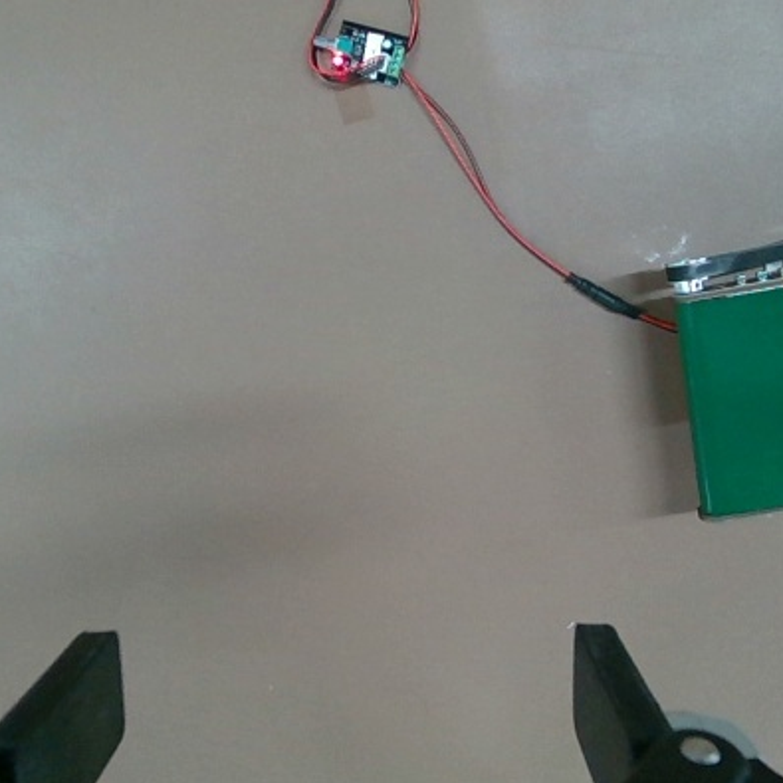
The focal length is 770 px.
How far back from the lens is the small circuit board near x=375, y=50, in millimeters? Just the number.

537

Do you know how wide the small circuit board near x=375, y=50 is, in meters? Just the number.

0.03

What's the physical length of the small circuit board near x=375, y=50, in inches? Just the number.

2

